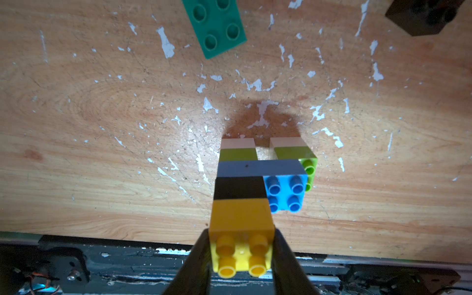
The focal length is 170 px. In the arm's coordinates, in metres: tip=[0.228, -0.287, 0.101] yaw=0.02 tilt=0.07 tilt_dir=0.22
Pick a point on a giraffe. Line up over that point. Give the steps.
Giraffe: at (255, 179)
Where the gripper would land: (239, 236)
Error right in the image ~ 0.012 m
Error up in the image ~ 0.020 m
Image right, in the arm's axes = (cos(yaw), sin(yaw)) = (cos(0.02), sin(0.02)) = (1.000, 0.020)
Image up, in the arm's axes = (-sin(yaw), cos(yaw)) = (-0.020, 1.000)
Move = error right * image right + error up * image up = 0.012 * (1.000, 0.020) + 0.020 * (-0.020, 1.000) = (0.012, 0.020) m
Goal = tip + move = (0.228, -0.287) + (0.012, 0.020) = (0.240, -0.267) m
Distance to move = sqrt(0.012**2 + 0.020**2) = 0.023 m
Lined up before the move (within 0.02 m)? 0.023 >= 0.02, so no
